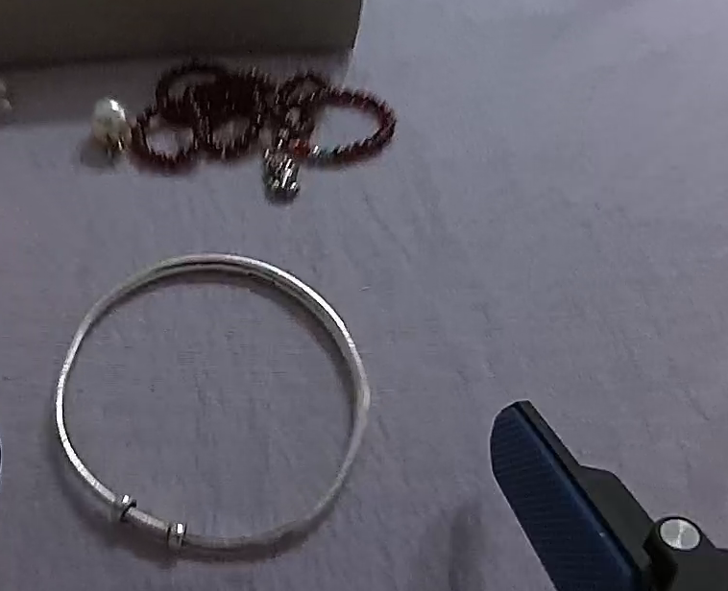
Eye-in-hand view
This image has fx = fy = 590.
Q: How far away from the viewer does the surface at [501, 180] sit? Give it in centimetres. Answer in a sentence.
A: Along the camera's viewing axis, the surface at [501, 180] is 18.1 cm out.
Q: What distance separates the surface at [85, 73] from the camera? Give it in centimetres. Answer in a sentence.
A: In this image, the depth of the surface at [85, 73] is roughly 17.8 cm.
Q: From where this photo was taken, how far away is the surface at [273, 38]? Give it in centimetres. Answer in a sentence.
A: In camera coordinates, the surface at [273, 38] has a depth of 19.1 cm.
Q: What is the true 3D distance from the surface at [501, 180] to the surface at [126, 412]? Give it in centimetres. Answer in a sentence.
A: The segment joining the surface at [501, 180] and the surface at [126, 412] has a length of 12.8 cm.
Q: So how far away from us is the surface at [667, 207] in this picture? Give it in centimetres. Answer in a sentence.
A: Seen from the camera, the surface at [667, 207] lies at a depth of 19.1 cm.
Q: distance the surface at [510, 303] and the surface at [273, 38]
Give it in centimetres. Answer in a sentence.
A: The surface at [510, 303] and the surface at [273, 38] are 12.0 cm apart.
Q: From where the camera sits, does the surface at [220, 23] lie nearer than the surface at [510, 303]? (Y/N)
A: N
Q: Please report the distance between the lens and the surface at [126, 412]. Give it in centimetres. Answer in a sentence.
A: The depth of the surface at [126, 412] is 12.0 cm.
